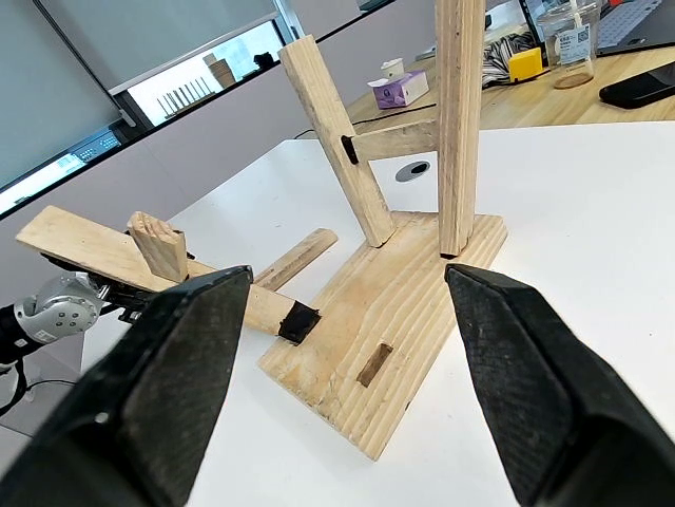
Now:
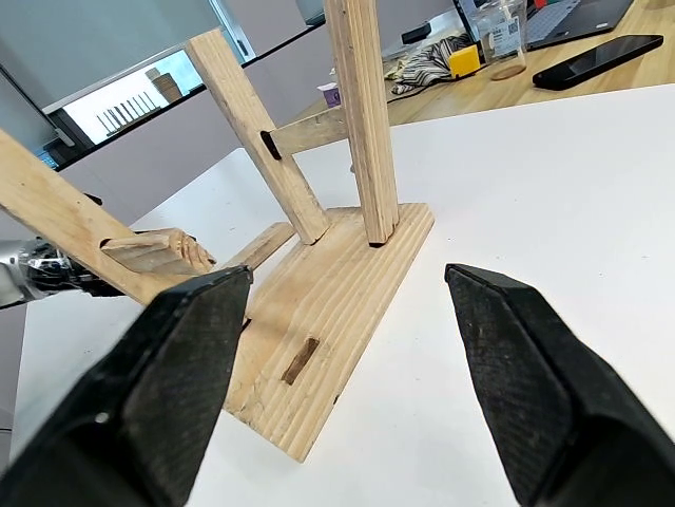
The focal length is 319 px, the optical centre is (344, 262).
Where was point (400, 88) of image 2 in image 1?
hidden
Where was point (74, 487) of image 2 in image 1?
on the gripper
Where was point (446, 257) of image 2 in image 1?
hidden
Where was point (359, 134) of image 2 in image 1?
moved
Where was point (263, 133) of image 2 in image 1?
moved
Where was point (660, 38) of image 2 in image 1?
out of view
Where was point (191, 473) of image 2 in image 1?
on the gripper
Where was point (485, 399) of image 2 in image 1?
on the gripper
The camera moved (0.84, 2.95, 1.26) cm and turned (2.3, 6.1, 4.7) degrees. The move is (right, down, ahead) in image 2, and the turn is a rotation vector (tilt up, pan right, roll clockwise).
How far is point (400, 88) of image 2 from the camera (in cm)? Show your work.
In image 1: hidden, so can't triangulate
Depth ≈ 81.7 cm
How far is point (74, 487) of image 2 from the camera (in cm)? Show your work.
In image 1: it moves with the camera, so can't triangulate
Depth ≈ 4.8 cm
